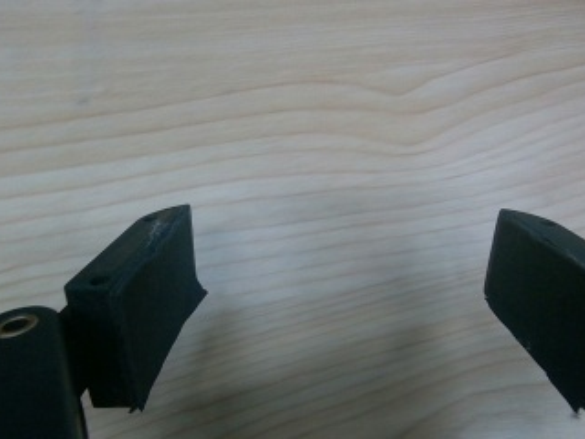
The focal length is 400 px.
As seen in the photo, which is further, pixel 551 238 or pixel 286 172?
pixel 286 172

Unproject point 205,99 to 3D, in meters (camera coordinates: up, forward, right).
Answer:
(0.046, 0.153, -0.033)

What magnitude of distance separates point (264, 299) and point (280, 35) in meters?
0.116

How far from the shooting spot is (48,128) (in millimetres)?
145

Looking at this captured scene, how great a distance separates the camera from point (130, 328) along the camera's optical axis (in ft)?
0.223

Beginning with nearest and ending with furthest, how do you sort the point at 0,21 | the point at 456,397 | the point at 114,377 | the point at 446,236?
the point at 114,377, the point at 456,397, the point at 446,236, the point at 0,21

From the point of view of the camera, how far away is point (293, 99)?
0.154 m

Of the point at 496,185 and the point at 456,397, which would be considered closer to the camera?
the point at 456,397

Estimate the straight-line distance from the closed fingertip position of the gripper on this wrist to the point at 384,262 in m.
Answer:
0.020

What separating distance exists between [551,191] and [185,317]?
0.420ft

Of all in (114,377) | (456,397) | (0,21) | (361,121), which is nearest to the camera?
(114,377)

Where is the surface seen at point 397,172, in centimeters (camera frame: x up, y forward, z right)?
(1.6, 13.9, 3.7)

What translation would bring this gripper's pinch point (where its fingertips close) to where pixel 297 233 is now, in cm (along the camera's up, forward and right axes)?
(0.3, 1.5, -1.2)

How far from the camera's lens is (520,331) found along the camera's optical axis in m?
0.084

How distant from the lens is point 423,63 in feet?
0.542

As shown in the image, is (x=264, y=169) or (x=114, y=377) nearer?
(x=114, y=377)

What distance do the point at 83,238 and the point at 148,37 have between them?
0.094 m

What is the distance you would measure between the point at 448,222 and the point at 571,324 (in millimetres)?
63

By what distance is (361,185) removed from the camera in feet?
0.448

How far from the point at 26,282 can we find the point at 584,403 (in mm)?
141

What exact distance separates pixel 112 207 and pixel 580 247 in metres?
0.128

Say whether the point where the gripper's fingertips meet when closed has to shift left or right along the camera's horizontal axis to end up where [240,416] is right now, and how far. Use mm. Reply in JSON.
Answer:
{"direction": "left", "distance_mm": 27}

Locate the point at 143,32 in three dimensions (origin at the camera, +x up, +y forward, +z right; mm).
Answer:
(80, 171, -64)

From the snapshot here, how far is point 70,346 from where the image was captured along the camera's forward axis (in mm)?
64

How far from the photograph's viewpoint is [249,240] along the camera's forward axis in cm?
12.7

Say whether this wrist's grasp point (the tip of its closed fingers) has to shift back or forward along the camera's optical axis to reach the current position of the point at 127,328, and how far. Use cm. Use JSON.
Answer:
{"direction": "back", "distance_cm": 4.6}

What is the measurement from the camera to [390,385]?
107 mm
